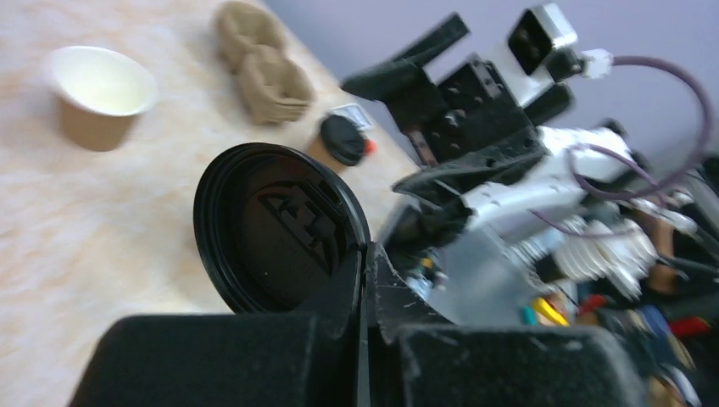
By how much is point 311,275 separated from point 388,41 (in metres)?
0.754

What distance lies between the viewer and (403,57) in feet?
1.019

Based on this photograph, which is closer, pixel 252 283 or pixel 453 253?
pixel 252 283

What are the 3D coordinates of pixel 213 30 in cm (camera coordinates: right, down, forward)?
(-27.3, -30.9, 65.1)

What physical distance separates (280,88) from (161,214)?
297mm

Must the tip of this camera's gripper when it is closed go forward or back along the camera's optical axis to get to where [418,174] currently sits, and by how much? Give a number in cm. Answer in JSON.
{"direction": "forward", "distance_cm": 12.9}

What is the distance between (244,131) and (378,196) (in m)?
0.272

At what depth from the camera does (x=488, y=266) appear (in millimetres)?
833

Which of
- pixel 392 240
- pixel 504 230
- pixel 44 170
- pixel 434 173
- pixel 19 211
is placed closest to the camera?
pixel 434 173

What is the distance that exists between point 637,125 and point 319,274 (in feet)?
2.708

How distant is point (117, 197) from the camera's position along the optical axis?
40.8 cm

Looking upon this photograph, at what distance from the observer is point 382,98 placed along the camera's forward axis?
1.115 ft

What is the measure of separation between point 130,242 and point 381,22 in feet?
2.153

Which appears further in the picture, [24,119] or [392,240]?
[392,240]

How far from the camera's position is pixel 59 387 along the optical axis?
304 mm

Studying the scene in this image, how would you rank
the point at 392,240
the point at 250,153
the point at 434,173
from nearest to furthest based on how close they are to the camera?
the point at 250,153 → the point at 434,173 → the point at 392,240

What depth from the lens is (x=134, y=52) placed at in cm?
52.0

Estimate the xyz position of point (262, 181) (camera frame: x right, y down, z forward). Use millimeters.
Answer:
(-47, -10, 166)

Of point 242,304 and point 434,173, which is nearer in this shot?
point 242,304

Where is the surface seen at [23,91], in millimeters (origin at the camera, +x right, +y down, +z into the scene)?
(-379, -125, 402)

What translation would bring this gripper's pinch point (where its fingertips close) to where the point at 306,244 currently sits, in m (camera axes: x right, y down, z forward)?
(-0.027, -0.001, 0.018)

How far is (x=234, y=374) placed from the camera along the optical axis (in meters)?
0.030

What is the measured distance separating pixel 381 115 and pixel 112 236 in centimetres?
62.7

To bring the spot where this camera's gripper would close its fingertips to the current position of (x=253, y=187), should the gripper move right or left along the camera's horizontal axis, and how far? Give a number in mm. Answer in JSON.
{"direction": "left", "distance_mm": 51}

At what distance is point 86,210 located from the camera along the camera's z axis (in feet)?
1.254

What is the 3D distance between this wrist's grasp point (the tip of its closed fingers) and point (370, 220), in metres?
0.508

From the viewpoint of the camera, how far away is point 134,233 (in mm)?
401
